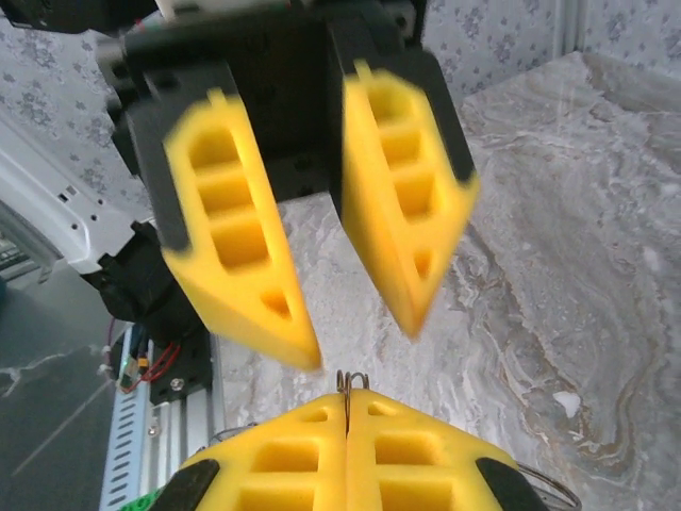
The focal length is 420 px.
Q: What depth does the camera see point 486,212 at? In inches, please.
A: Around 20.2 in.
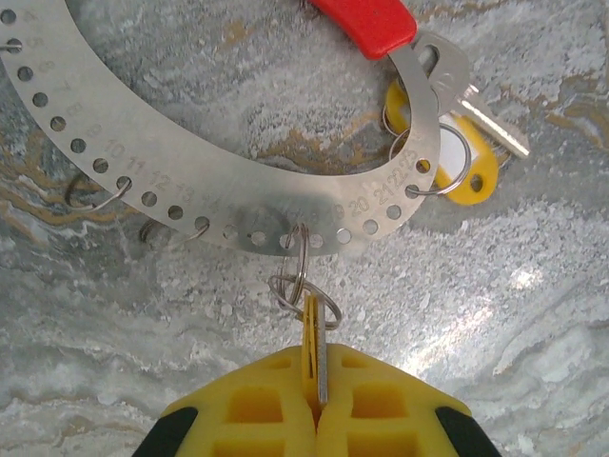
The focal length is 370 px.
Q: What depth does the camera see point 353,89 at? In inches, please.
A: Around 4.7 in.
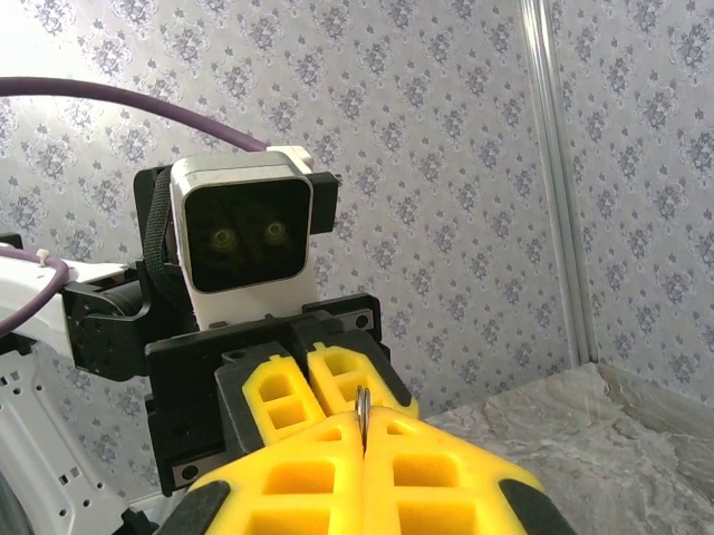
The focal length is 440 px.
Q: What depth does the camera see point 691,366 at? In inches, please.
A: Around 25.6 in.
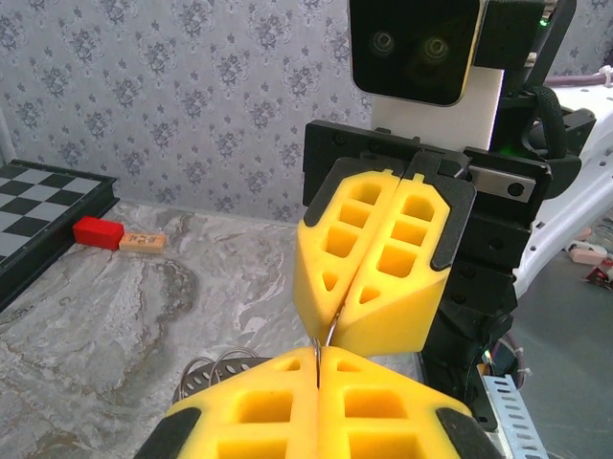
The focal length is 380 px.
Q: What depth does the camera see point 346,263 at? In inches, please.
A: Around 4.5 in.
